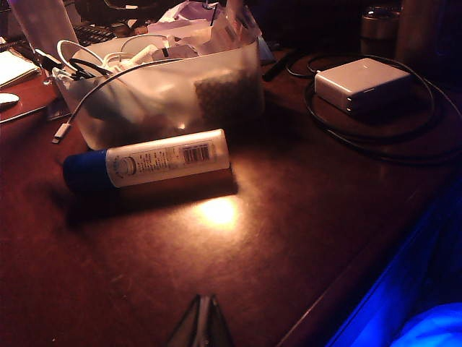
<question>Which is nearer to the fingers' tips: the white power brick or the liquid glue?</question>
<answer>The liquid glue</answer>
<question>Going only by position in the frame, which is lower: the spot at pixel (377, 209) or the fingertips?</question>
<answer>The fingertips</answer>
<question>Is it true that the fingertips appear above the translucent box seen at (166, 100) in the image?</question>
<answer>No</answer>
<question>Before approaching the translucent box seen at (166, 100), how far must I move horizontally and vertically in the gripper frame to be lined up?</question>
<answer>Left: 7.1cm, then down: 3.8cm</answer>
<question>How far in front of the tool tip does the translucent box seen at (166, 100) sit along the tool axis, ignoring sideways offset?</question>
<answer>28.0cm</answer>
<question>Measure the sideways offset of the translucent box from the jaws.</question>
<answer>Left: 7.1cm</answer>
